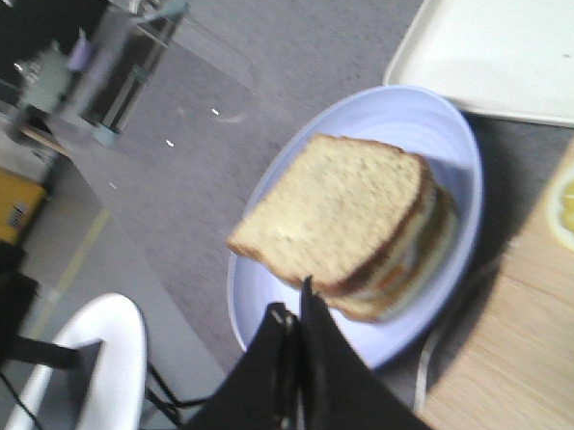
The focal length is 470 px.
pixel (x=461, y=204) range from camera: 11.4 inches
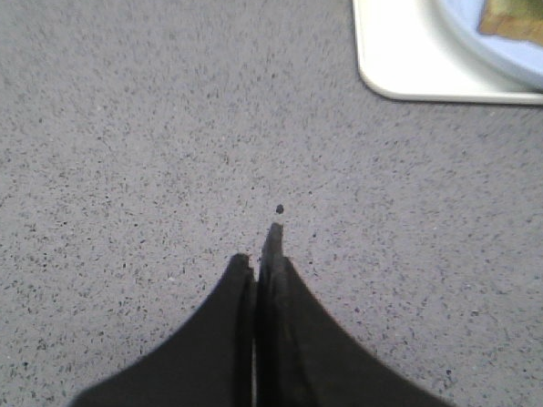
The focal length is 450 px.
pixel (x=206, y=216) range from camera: 11.9 inches
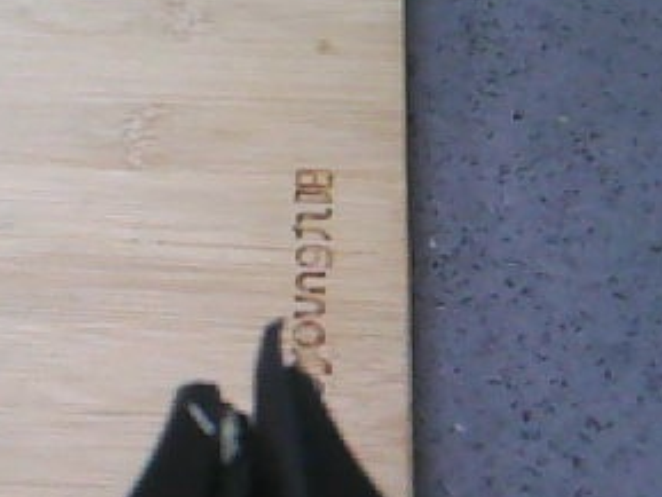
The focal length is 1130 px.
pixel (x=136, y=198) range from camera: 11.4 inches
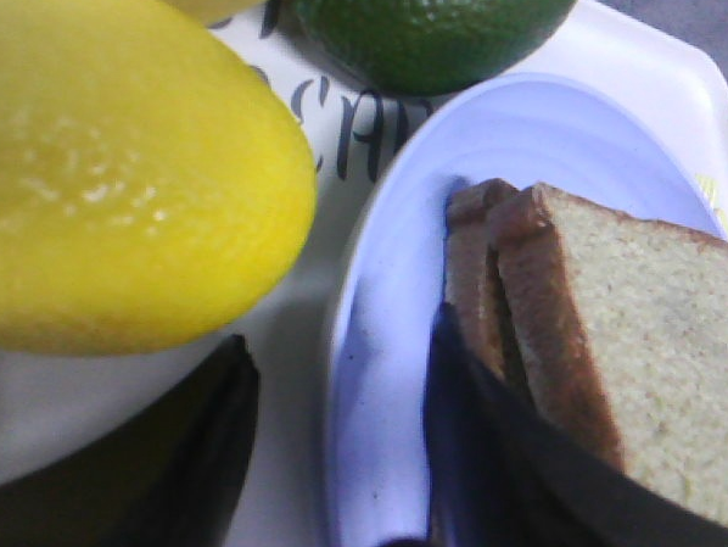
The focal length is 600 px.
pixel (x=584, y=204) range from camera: 6.6 inches
